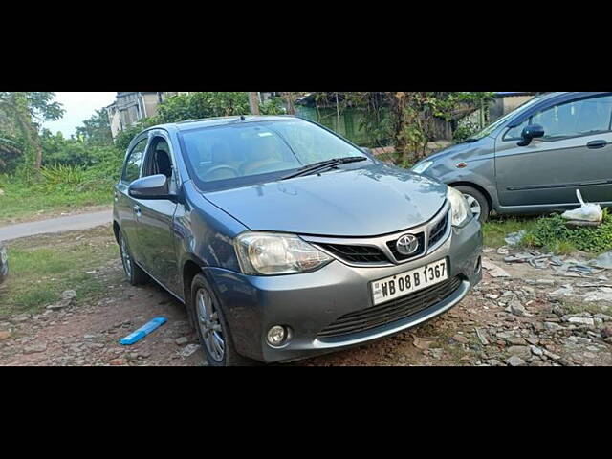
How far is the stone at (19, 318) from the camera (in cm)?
458.6
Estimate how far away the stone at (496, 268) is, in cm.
431.2
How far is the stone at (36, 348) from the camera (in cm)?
384.4
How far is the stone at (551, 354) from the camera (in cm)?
285.2
